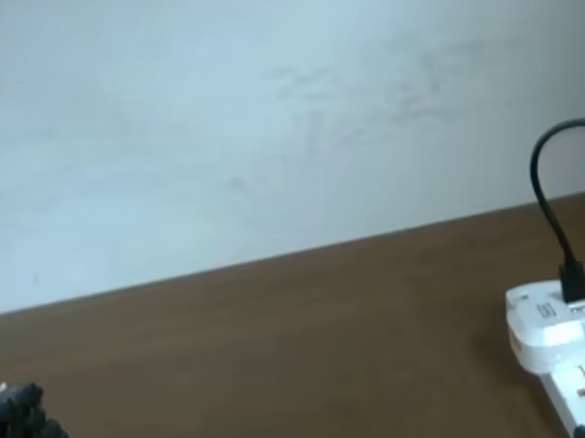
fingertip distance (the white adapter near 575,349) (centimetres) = 32.9
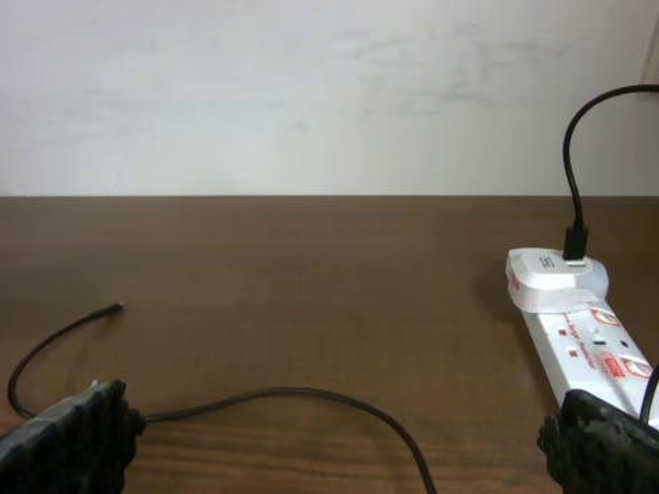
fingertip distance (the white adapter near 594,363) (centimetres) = 27.3
